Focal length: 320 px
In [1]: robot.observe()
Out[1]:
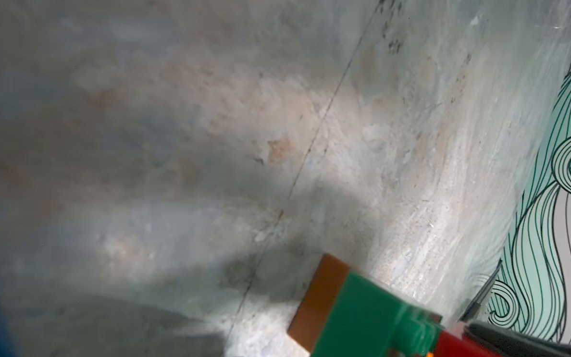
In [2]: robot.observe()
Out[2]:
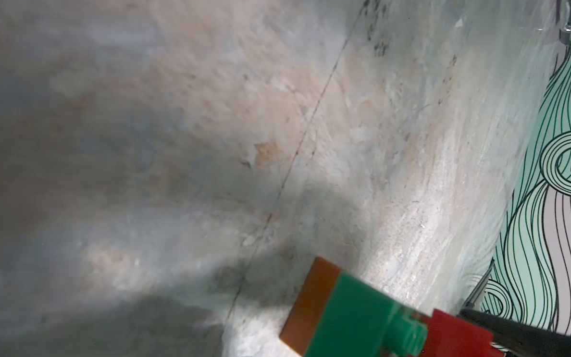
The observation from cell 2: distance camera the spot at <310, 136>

It's about 101 mm away.

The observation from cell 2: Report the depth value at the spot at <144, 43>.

Roughly 61 mm from the viewpoint.

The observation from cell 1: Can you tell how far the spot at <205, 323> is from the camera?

That's 88 mm.

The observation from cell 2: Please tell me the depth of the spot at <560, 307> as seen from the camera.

About 586 mm.

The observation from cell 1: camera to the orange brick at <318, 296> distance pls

Roughly 116 mm.

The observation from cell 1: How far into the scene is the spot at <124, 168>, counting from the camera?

Approximately 63 mm.

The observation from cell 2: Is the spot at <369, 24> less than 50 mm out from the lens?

no

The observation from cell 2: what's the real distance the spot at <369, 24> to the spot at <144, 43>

Around 76 mm, point to point.

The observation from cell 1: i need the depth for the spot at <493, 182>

Approximately 328 mm.

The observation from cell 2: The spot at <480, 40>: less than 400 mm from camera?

yes

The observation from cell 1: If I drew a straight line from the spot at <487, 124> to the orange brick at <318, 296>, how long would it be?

They're about 207 mm apart.

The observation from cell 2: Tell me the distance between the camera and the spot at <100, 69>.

58 mm or so.

